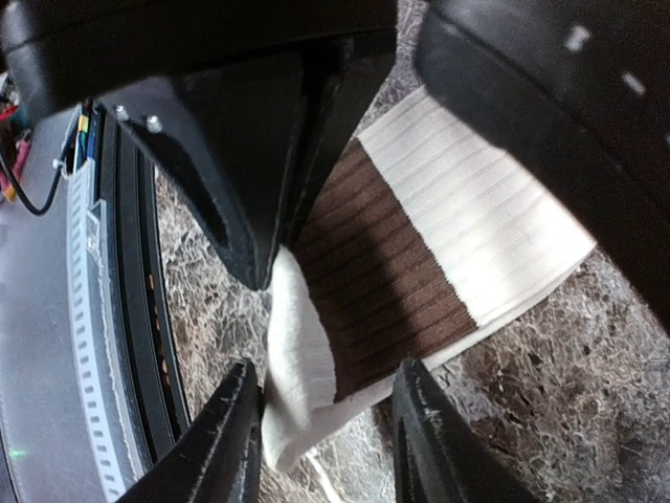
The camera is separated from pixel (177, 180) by 8.9 cm.
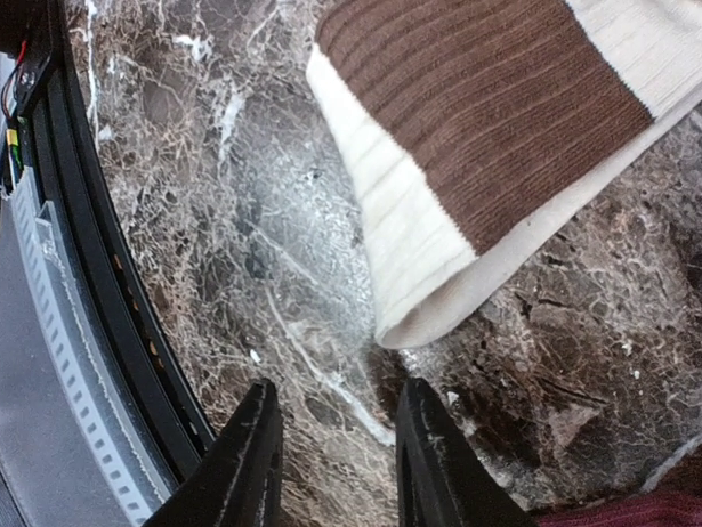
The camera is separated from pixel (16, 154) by 23.5 cm.
